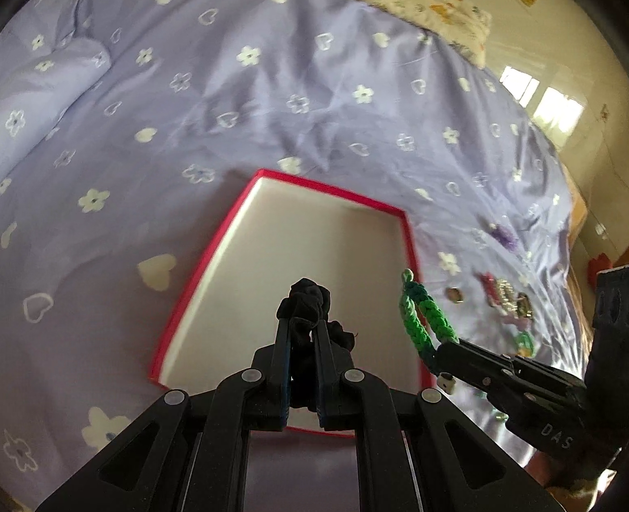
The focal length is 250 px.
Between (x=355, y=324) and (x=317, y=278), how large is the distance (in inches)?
2.39

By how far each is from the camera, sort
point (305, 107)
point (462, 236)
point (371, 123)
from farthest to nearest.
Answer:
point (371, 123)
point (305, 107)
point (462, 236)

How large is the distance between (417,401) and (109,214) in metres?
0.31

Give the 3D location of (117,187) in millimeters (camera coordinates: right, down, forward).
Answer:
(-241, -87, 233)

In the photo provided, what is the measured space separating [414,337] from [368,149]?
387mm

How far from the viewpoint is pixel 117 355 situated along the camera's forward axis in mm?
137

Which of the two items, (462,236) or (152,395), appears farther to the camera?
(462,236)

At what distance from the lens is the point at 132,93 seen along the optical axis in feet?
1.04

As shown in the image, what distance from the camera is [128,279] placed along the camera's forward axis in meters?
0.18

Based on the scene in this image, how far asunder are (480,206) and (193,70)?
27.31 inches

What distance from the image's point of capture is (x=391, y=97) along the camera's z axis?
45.7 centimetres

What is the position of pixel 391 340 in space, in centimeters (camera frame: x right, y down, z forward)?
(7.5, 8.1, 22.7)

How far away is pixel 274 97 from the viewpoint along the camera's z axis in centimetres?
40.2

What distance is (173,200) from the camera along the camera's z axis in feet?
0.83

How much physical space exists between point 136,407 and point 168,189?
0.788 feet

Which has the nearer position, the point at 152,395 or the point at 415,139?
the point at 152,395

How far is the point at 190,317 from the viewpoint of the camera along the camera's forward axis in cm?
18.7

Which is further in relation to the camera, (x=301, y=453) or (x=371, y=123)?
(x=371, y=123)

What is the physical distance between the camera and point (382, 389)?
7.1 centimetres

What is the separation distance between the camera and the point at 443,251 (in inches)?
13.91

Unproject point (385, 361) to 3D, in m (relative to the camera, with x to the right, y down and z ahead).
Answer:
(0.066, 0.095, 0.210)

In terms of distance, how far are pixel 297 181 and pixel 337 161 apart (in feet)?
0.37

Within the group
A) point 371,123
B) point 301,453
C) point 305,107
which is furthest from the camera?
point 371,123
